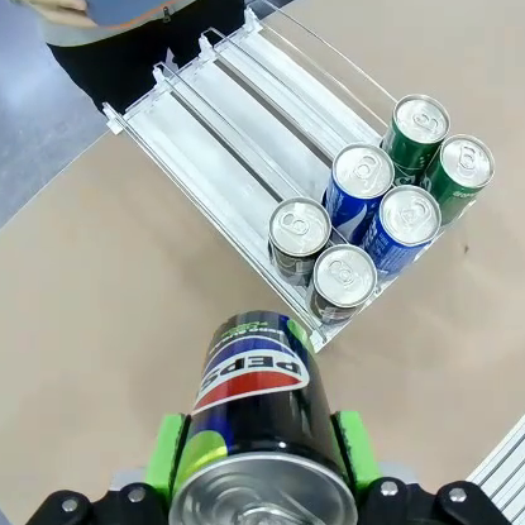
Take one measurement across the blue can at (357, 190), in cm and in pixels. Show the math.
Actual span ≈ 4.3 cm
Opposite edges: (332, 176), (378, 203)
Span in the image = √((378 − 332)² + (203 − 176)²) = 53 px
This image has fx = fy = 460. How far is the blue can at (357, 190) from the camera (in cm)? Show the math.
Distance from the camera = focal length × actual span / span in the image = 460 × 4.3 / 53 = 37.3 cm
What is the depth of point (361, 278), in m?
0.359
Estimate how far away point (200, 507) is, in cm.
10.6
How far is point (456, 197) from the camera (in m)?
0.377
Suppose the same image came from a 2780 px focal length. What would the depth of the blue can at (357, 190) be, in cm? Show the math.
Distance from the camera = focal length × actual span / span in the image = 2780 × 4.3 / 53 = 225.5 cm
